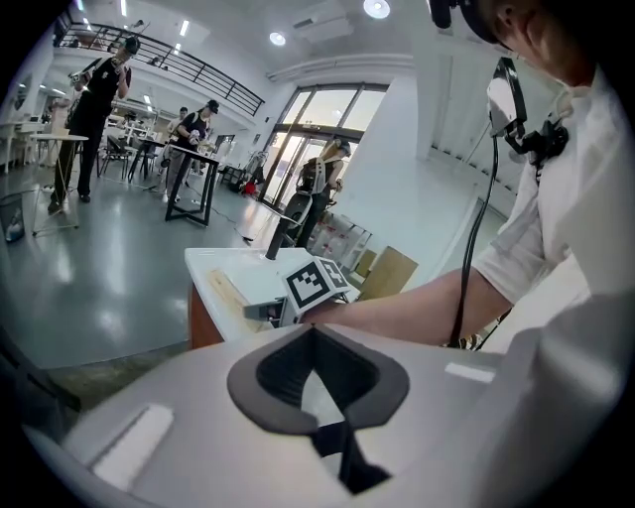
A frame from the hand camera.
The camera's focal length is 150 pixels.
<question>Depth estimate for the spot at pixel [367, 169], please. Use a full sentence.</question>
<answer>The depth of the spot at pixel [367, 169] is 2.43 m.</answer>
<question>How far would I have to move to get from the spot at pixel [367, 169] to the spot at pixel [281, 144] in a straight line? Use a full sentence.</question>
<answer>The real-world distance between the spot at pixel [367, 169] and the spot at pixel [281, 144] is approximately 2.86 m.</answer>
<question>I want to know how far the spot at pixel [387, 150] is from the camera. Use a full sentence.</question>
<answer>The distance between the lens and the spot at pixel [387, 150] is 2.23 m.</answer>
